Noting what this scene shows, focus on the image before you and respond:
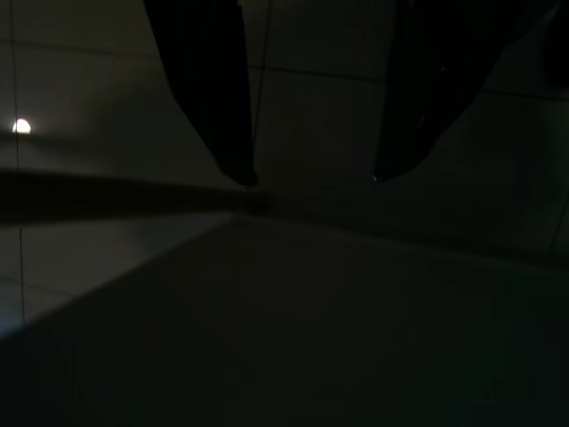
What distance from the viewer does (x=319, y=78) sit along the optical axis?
643 millimetres

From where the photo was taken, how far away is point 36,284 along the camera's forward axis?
0.915 meters

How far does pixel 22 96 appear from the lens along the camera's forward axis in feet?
2.772

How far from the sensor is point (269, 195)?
712mm

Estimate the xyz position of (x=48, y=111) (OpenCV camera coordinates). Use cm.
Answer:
(-57.1, -26.1, 84.3)

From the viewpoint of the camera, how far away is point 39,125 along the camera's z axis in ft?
2.781

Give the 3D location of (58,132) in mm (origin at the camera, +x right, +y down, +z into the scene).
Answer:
(-550, -210, 847)

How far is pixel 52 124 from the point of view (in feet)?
2.777

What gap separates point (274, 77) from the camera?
65.8 cm

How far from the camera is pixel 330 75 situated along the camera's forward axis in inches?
25.11

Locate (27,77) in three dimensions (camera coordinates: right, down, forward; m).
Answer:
(-0.617, -0.339, 0.835)

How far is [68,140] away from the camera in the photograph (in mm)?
846
